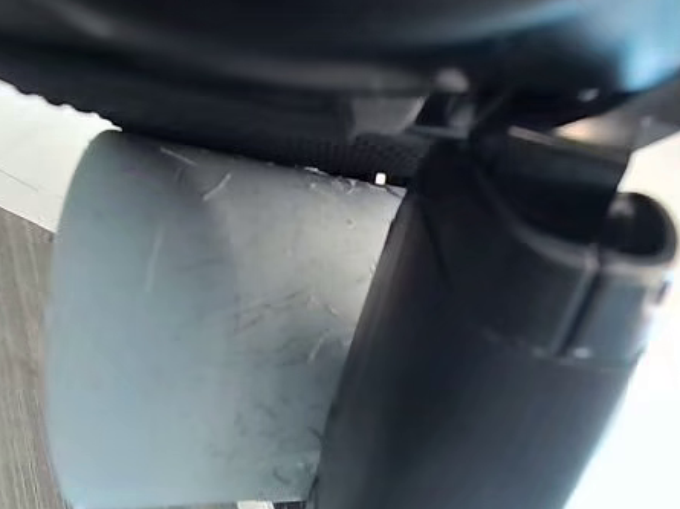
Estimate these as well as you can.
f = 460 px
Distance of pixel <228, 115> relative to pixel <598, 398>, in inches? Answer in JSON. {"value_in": 2.3}
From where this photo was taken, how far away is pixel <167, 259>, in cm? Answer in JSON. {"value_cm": 7.8}
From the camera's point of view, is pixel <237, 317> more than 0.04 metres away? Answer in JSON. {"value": true}
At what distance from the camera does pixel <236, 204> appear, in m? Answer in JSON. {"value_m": 0.081}
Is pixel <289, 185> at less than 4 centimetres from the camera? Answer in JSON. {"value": false}
